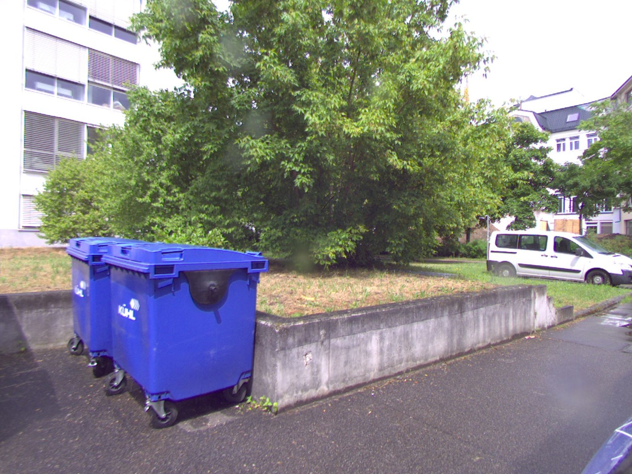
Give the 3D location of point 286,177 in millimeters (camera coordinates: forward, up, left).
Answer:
(7940, 1129, 589)

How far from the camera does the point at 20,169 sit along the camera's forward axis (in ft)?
48.9

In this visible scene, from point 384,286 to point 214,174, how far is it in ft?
13.4

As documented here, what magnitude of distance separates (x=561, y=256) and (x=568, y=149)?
173 ft

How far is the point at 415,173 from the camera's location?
320 inches

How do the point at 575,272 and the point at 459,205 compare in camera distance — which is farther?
the point at 575,272

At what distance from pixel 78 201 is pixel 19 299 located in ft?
28.6

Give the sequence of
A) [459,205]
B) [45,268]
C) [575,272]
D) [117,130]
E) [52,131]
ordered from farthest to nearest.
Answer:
[52,131], [575,272], [45,268], [459,205], [117,130]

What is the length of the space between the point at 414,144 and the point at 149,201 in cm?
550

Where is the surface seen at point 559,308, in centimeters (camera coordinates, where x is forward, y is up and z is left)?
(753, -126, -448)

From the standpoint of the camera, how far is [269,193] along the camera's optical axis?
370 inches

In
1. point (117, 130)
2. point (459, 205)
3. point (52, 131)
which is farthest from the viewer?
point (52, 131)

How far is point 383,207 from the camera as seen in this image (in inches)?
333

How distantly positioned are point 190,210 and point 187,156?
1844 mm

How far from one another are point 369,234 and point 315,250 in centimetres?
166

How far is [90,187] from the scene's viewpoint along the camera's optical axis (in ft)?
27.3

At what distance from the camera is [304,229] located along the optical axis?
758 centimetres

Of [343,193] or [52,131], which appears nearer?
[343,193]

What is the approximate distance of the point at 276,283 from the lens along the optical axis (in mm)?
5721

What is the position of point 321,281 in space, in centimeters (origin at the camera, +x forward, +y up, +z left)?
(618, -65, -8)

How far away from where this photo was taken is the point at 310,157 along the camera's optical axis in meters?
6.58

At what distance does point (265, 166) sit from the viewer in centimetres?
782
